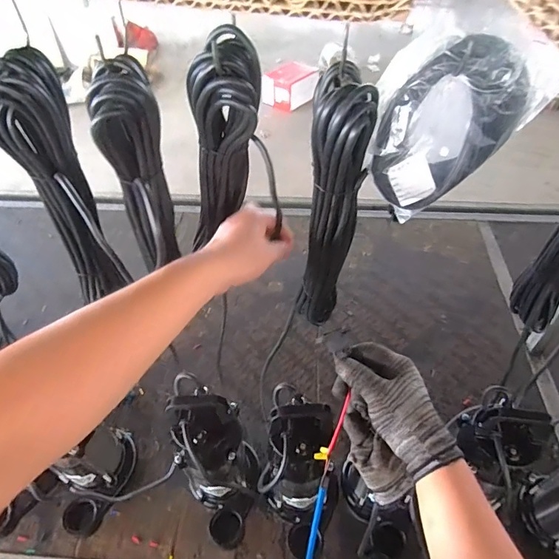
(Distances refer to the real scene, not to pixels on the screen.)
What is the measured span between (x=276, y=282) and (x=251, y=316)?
135 mm

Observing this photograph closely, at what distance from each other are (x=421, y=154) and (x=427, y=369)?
2.089 feet

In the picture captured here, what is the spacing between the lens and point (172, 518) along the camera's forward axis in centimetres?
73.2

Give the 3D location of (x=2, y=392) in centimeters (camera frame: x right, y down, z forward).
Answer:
(-19.1, 7.8, 28.8)

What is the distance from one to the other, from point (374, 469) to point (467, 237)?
0.946 meters

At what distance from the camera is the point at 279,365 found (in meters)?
0.938

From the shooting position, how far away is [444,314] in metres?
1.043

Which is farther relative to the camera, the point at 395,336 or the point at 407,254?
the point at 407,254

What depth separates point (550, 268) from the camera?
53.1 cm

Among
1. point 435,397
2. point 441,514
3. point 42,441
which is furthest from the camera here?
point 435,397

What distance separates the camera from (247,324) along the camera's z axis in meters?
1.017

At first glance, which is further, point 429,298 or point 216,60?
point 429,298

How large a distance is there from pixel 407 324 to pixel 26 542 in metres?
0.879

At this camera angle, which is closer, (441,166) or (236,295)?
(441,166)

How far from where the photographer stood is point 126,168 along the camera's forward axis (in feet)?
1.364

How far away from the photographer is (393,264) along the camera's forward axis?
1.168 metres

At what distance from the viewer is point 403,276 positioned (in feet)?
3.686

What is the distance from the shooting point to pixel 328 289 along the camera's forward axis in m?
0.564

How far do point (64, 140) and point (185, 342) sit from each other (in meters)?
0.617

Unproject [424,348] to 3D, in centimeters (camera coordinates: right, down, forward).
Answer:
(33.3, 15.8, 95.9)

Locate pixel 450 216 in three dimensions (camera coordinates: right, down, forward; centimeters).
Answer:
(53.5, -19.8, 130.8)

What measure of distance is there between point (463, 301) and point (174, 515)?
80.9cm

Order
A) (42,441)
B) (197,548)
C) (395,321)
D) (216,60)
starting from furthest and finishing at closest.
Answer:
(395,321)
(197,548)
(216,60)
(42,441)
